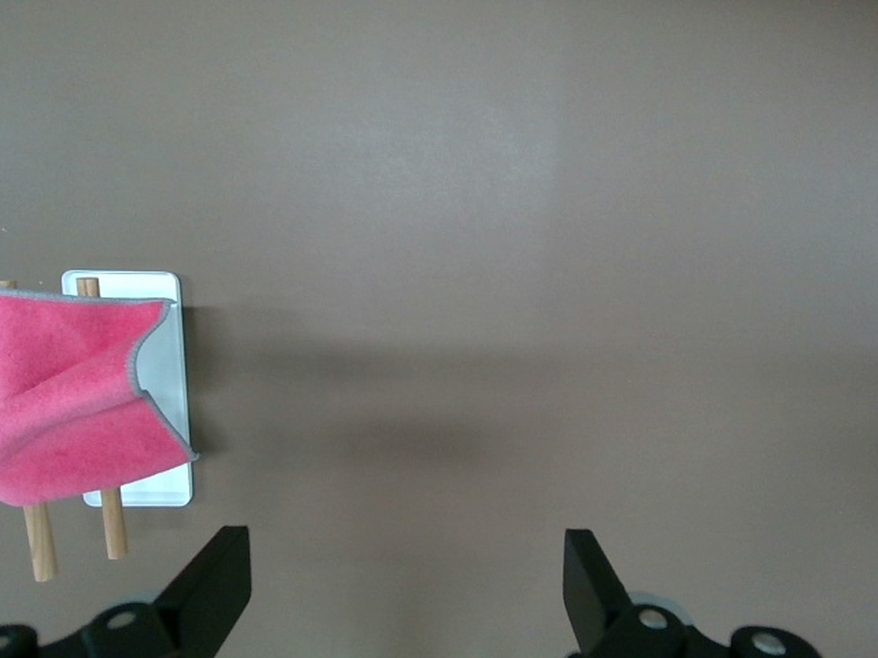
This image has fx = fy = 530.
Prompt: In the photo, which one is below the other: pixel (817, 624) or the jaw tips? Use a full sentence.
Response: Pixel (817, 624) appears below the jaw tips in the photo.

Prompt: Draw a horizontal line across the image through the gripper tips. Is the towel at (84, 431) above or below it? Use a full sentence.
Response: The towel at (84, 431) appears above the gripper tips in the image.

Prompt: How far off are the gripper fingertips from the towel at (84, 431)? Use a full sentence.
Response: Measured from the fingertips, the towel at (84, 431) is 14.6 inches away.

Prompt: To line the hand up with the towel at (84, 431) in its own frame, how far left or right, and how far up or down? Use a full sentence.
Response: To line the gripper up with the towel at (84, 431) in its own frame, it should move 10.7 inches to the left and 1.4 inches down.

